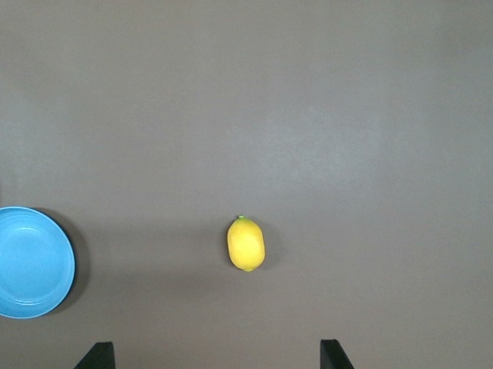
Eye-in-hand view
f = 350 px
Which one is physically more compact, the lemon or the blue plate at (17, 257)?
The lemon
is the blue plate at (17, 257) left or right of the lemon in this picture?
Left
